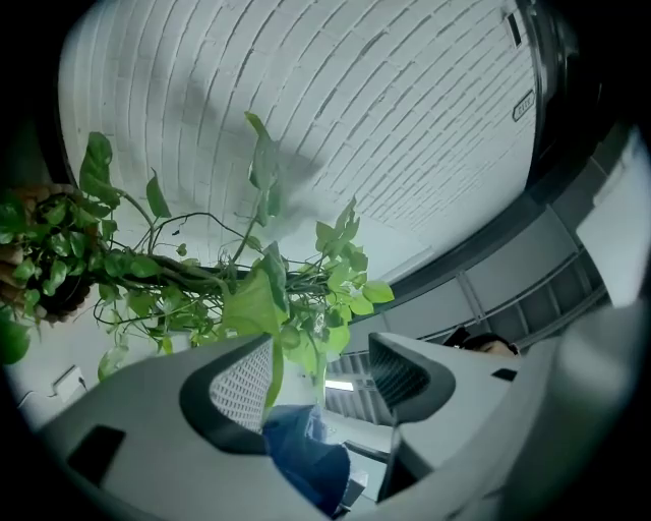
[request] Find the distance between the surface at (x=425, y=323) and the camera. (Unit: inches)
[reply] 70.4 inches, roughly.
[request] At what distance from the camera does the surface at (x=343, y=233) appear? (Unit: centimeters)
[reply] Depth: 47.8 centimeters.
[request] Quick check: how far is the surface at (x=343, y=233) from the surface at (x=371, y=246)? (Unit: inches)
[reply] Approximately 30.7 inches.
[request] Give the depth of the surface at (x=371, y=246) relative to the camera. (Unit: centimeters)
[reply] The camera is 119.1 centimeters from the surface at (x=371, y=246).
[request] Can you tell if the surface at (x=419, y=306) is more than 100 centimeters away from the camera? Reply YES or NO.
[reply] YES
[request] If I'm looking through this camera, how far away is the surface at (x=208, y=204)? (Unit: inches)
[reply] I'd estimate 20.8 inches.
